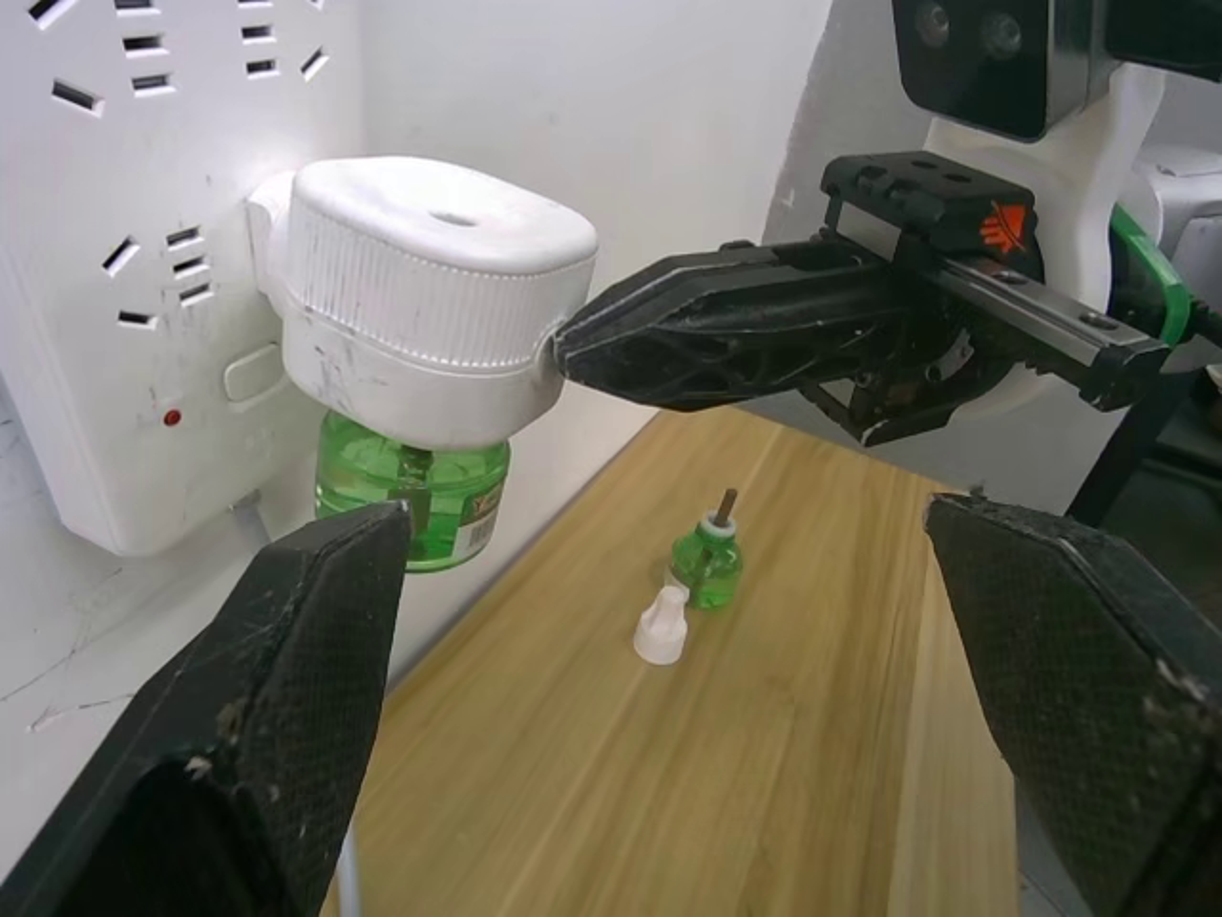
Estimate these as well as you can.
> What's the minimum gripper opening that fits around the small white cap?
2.5 cm
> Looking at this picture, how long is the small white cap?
4.0 cm
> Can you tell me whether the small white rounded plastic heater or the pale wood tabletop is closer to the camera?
The small white rounded plastic heater
